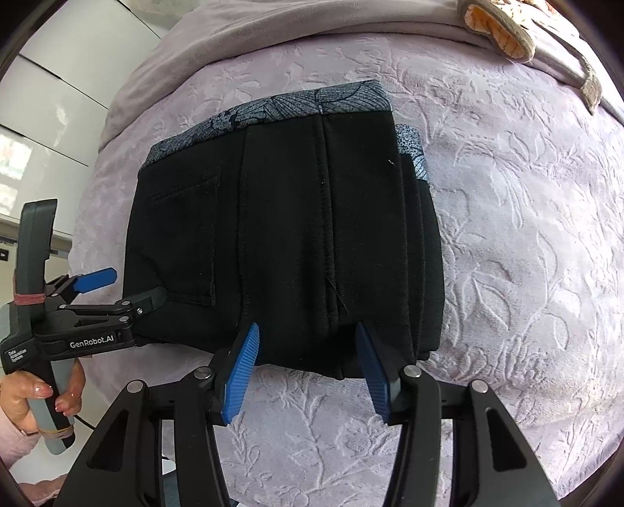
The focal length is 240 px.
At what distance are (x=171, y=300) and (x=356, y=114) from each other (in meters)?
0.18

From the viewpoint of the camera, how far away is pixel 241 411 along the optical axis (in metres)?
0.17

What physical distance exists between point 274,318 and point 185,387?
0.221ft

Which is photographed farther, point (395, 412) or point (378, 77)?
point (378, 77)

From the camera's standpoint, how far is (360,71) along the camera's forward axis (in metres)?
0.19

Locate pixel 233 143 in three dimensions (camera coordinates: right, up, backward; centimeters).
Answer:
(-5.1, 8.4, -14.5)

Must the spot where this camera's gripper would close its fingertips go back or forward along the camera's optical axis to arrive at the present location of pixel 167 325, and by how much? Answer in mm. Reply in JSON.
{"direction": "forward", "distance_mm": 33}

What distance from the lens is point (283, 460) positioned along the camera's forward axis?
15.5 centimetres

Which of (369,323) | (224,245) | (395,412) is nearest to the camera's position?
(395,412)

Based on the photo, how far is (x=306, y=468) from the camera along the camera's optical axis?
14.8 cm

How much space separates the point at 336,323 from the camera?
116 millimetres

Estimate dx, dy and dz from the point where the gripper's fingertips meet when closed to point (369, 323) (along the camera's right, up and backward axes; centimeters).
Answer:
(2.8, 0.9, 2.1)

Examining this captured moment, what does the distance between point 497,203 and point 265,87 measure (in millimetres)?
263

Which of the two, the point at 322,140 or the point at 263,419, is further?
the point at 263,419

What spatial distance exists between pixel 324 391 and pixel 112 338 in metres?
0.16

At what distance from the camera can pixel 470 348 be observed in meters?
0.13

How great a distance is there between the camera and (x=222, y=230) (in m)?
0.14

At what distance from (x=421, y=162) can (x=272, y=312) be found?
0.14 meters

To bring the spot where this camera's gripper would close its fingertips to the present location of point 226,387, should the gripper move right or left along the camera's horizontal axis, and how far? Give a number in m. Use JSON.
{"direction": "left", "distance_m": 0.028}

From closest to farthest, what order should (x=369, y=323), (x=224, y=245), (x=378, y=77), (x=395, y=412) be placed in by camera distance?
(x=395, y=412) → (x=369, y=323) → (x=224, y=245) → (x=378, y=77)

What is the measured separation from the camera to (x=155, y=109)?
29.9 cm

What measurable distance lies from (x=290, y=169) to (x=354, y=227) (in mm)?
49

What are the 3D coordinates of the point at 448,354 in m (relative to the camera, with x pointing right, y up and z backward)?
(0.101, -0.063, -0.140)

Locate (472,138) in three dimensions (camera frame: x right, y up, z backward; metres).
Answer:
(0.150, 0.114, -0.155)

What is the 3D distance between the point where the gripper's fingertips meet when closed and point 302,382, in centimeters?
6.6

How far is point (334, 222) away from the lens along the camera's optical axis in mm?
119

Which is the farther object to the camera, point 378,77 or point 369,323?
point 378,77
